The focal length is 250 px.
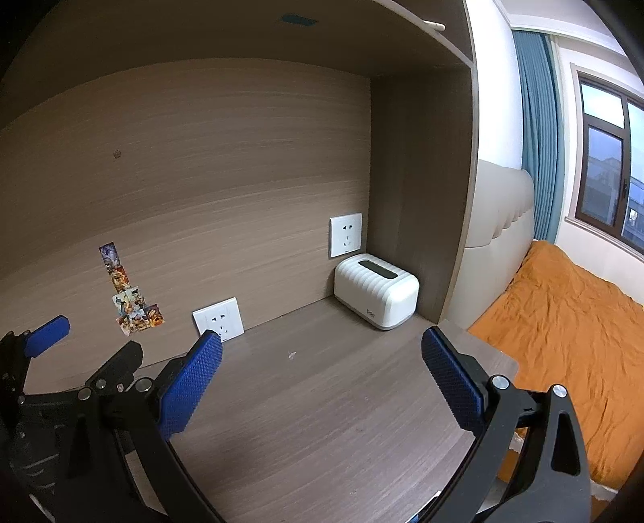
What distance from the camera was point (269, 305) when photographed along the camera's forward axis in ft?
1.563

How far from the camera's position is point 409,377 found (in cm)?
35.5

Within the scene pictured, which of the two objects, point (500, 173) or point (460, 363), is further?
point (500, 173)

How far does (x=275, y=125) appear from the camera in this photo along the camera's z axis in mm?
348

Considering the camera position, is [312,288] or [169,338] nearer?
[169,338]

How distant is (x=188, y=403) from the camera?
2.89 inches

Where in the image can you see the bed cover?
[564, 334]

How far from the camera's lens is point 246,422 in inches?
11.32

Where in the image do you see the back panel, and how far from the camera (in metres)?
[226,160], 0.327 metres

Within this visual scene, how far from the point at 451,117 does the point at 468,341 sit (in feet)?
1.363

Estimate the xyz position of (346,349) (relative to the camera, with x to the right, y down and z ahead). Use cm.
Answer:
(4.6, 15.2, 42.2)

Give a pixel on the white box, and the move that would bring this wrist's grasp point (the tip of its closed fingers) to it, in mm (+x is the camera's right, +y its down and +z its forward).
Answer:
(376, 290), offset (100, 11, 313)

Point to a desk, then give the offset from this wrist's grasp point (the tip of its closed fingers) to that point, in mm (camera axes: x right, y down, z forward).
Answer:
(322,434), offset (1, 192, 146)

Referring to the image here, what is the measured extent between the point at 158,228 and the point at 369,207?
0.424 m

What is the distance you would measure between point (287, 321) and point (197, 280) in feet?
0.665

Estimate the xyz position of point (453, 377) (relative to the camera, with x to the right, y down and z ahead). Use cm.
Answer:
(5.1, 4.3, 7.8)

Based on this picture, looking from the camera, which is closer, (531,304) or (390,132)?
(390,132)

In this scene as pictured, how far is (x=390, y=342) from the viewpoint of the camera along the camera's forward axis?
43.0 centimetres

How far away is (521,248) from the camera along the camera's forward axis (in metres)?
1.077

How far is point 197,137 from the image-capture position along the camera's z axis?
0.286 m

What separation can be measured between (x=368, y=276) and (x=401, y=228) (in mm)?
120
